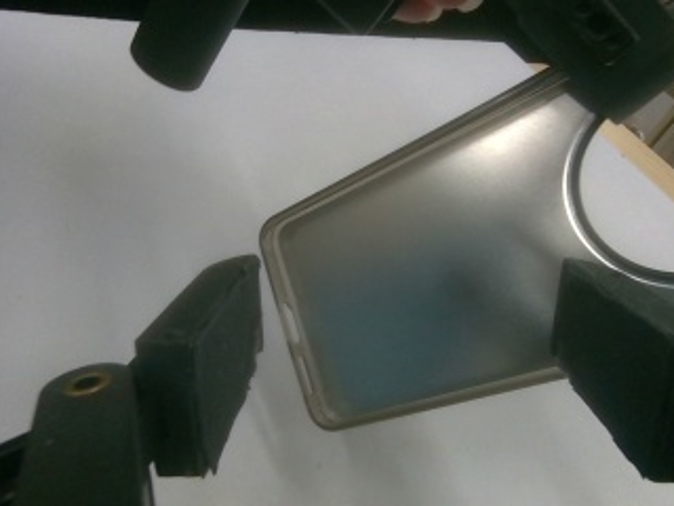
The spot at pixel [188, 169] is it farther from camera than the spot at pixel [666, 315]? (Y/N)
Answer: Y.
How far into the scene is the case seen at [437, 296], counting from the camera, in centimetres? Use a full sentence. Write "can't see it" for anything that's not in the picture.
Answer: Looking through the camera, the case seen at [437, 296] is about 13.8 centimeters away.
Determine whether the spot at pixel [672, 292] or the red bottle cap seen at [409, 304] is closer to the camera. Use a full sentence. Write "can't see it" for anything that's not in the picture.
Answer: can't see it
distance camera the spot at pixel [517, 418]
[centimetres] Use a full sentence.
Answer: From where the picture was taken, the spot at pixel [517, 418] is about 20.6 centimeters away.
